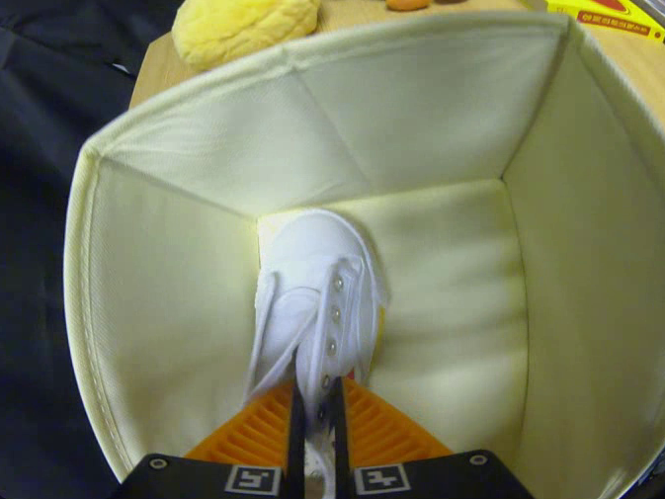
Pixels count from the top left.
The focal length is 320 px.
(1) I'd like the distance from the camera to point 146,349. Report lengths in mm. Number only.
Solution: 112
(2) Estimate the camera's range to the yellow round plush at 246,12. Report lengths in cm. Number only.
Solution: 19.4
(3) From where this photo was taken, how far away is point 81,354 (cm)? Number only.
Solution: 8.4
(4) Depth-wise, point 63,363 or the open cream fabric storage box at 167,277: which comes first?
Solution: open cream fabric storage box at 167,277
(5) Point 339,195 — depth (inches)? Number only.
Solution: 7.8
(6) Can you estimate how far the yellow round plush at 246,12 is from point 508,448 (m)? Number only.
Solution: 0.465
